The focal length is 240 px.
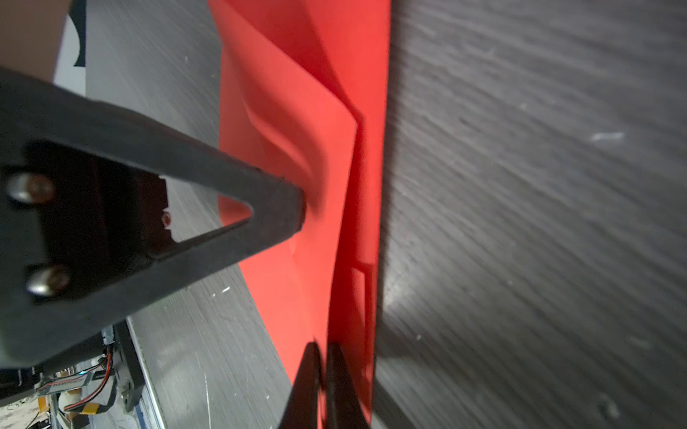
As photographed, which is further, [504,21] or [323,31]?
[323,31]

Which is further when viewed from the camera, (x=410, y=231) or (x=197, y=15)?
(x=197, y=15)

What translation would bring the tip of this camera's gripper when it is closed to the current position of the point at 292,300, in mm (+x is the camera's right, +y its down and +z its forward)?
(-16, -15, 13)

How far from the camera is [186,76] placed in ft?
0.496

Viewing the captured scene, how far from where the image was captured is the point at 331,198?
0.086 meters

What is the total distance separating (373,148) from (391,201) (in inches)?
0.65

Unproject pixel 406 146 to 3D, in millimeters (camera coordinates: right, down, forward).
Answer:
(23, -20, 71)

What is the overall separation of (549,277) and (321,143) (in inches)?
2.81

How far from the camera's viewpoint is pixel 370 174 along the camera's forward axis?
7.7cm

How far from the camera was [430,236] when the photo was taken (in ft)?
0.229

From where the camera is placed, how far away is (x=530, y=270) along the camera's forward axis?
57 mm

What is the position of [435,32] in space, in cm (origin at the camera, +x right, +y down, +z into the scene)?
(2.8, -4.6, 6.4)

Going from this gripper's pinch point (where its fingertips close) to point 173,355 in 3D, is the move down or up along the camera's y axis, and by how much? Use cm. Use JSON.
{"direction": "down", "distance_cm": 6.2}

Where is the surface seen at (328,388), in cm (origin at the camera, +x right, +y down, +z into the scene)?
(0.0, 4.7, 7.0)

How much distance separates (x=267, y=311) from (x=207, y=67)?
0.129m

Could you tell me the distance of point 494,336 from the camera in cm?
6.2

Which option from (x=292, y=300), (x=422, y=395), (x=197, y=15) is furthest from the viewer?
(x=197, y=15)

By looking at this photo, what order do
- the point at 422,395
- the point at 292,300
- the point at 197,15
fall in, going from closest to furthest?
the point at 422,395, the point at 292,300, the point at 197,15

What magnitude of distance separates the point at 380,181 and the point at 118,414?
0.504 metres

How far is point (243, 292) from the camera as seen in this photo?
13.2cm

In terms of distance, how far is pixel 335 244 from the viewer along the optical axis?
0.087 m

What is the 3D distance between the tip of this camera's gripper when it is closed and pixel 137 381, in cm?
29.2

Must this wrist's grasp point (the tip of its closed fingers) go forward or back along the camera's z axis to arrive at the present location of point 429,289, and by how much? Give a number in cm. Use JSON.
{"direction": "back", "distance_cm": 2.3}

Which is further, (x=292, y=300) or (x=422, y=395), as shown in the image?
(x=292, y=300)

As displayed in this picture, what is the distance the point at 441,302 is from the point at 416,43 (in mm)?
69

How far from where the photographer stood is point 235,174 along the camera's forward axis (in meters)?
0.070

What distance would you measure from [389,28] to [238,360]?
164 millimetres
